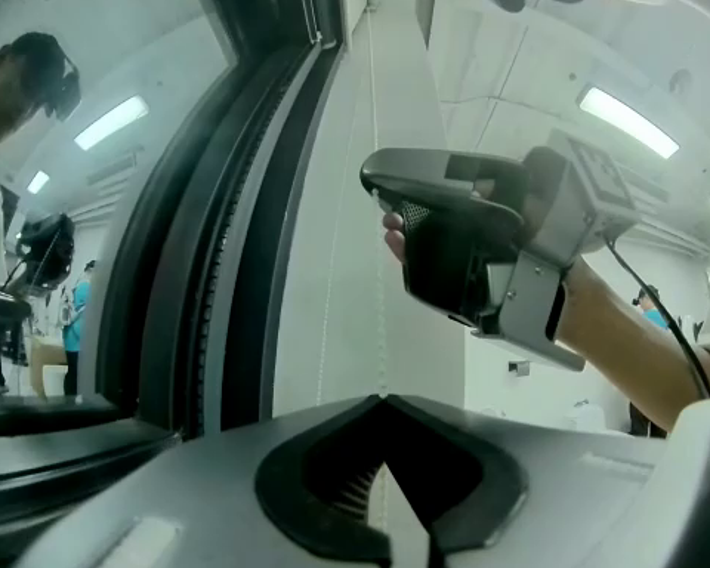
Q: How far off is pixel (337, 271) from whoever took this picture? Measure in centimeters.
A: 28.1
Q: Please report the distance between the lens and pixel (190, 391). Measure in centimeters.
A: 18.0
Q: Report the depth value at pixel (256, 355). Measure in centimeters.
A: 23.0
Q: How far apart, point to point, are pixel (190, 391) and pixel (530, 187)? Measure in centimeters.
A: 30.9
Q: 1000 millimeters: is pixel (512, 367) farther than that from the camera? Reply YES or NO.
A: YES
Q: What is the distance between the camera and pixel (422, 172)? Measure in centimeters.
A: 11.9
